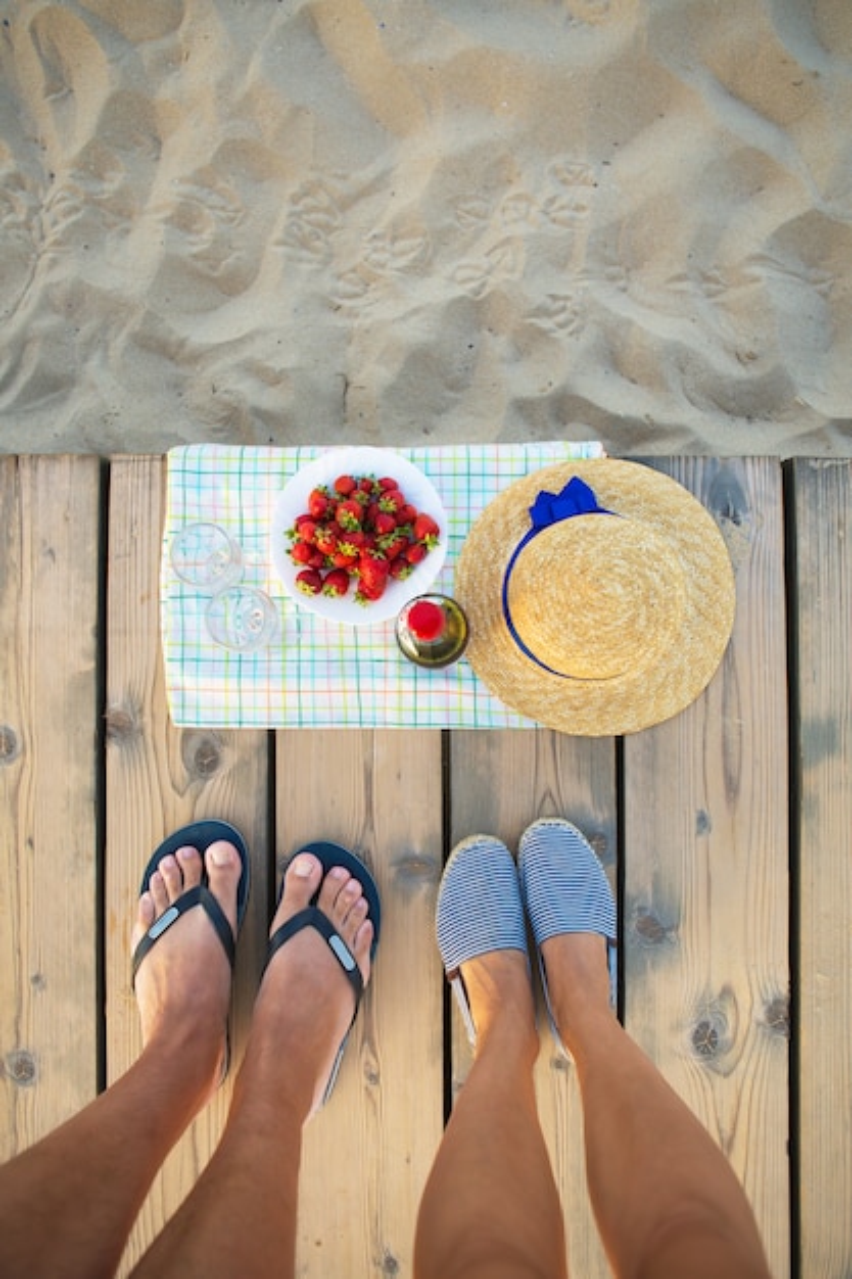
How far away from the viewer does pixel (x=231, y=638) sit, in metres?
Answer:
1.229 m
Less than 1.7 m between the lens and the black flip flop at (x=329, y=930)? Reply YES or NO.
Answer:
YES
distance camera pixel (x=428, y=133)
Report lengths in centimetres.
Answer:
153.5 cm
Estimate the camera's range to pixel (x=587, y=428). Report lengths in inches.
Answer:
60.5 in
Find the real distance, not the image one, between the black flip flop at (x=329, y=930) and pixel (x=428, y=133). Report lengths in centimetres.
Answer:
112.9 cm
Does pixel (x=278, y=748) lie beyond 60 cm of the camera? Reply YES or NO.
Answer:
YES
